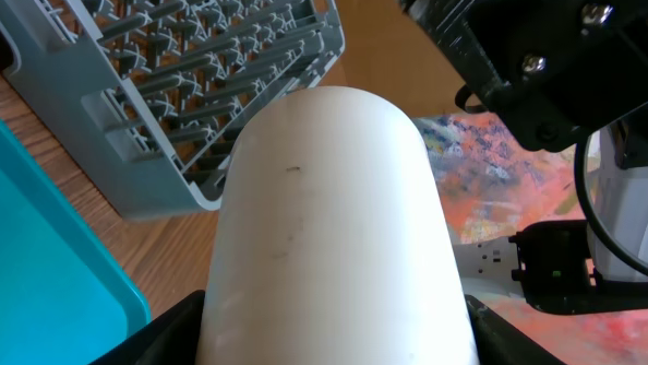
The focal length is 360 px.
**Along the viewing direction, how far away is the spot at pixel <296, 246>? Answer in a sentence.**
The spot at pixel <296, 246> has a depth from the camera of 7 centimeters.

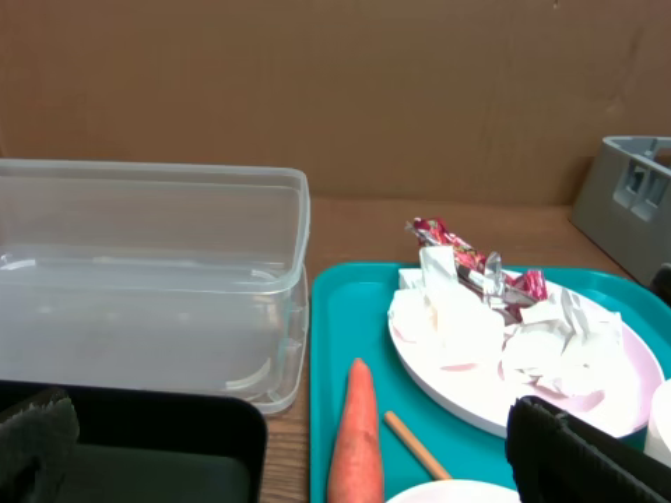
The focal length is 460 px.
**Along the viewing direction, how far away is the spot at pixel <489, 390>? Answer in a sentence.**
The spot at pixel <489, 390> has a depth from the camera of 32 centimeters.

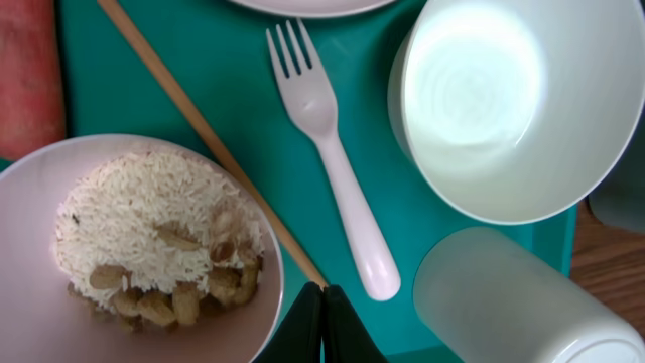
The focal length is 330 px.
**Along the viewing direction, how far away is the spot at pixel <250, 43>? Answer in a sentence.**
The spot at pixel <250, 43> has a depth from the camera of 16 centimeters.

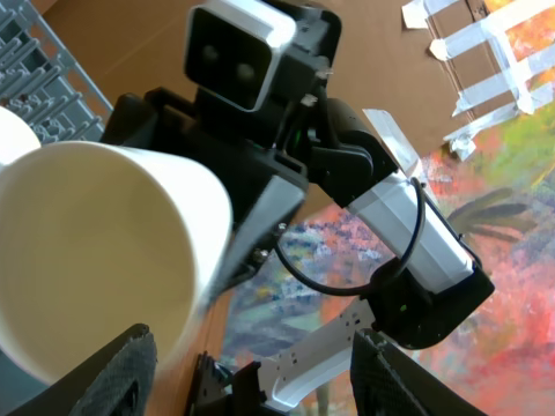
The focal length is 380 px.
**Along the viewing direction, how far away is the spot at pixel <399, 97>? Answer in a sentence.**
The spot at pixel <399, 97> has a depth from the camera of 95 centimeters.

